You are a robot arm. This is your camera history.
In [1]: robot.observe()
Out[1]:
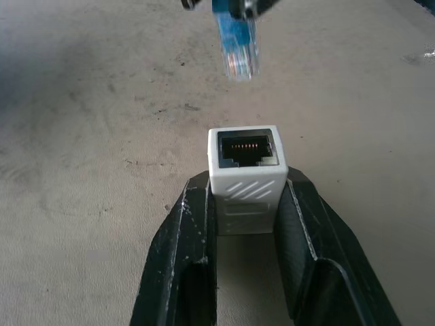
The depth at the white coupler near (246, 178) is 0.072 meters.
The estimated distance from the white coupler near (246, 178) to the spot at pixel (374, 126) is 0.085 meters.
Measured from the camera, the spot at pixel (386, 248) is 0.090 meters away.
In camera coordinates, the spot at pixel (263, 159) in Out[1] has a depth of 0.074 meters.
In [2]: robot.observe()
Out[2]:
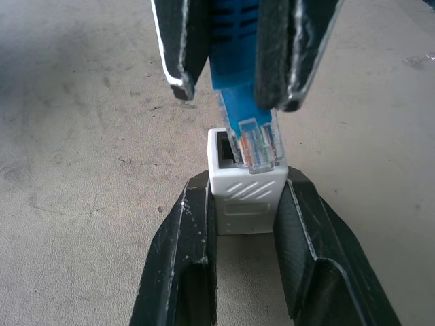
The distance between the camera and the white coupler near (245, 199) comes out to 0.075 meters.
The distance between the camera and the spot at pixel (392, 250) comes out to 0.091 meters.
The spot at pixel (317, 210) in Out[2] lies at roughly 0.065 meters from the camera.
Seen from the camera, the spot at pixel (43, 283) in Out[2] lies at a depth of 0.082 meters.
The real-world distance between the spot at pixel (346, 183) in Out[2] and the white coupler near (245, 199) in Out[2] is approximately 0.052 meters.
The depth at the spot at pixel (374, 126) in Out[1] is 0.122 meters.
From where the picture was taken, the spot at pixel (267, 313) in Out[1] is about 0.079 meters away.
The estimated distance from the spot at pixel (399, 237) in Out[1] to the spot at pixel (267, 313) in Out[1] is 0.054 meters.
